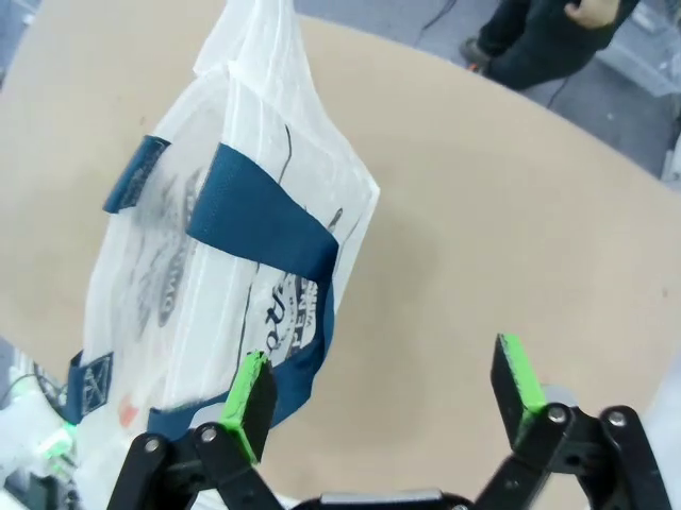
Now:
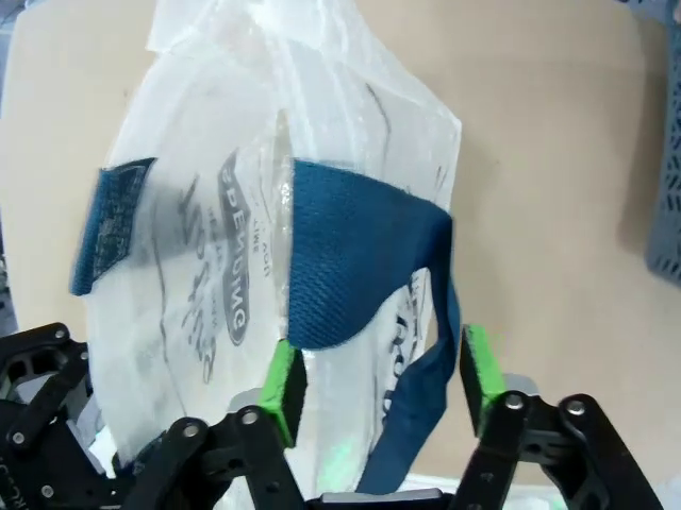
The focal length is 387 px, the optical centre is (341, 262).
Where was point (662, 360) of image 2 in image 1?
hidden
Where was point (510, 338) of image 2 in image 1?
[392, 379]
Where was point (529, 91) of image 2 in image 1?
[443, 172]
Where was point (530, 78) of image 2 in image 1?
[447, 160]
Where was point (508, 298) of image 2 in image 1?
[395, 342]
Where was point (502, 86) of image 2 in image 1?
[421, 164]
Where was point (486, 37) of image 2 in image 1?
[418, 122]
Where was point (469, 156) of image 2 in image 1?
[381, 216]
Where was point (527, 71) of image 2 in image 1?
[445, 155]
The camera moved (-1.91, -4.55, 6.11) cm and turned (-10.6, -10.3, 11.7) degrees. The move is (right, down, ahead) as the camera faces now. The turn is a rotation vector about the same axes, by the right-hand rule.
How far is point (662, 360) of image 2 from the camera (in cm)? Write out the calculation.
Same point in image 1: hidden, so can't triangulate
Depth ≈ 34.5 cm
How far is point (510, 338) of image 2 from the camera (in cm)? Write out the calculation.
Same point in image 1: (392, 379)
Lens distortion: too large to triangulate
Depth ≈ 37.6 cm
